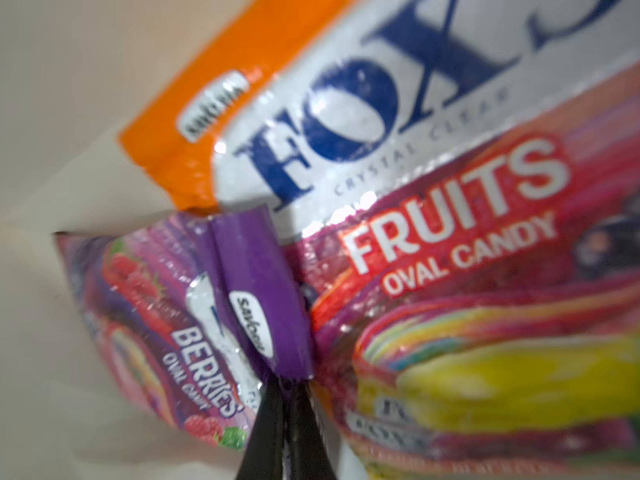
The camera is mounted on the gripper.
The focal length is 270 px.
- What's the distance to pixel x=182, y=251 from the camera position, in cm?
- Around 9.1 cm.
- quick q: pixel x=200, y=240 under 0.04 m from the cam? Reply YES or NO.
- NO.
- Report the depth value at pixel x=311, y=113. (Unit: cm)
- Around 6.3 cm.
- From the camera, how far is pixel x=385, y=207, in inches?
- Around 2.6 in.
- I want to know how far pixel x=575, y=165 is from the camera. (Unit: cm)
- Around 5.5 cm.
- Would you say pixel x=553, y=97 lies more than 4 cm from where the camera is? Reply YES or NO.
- YES.
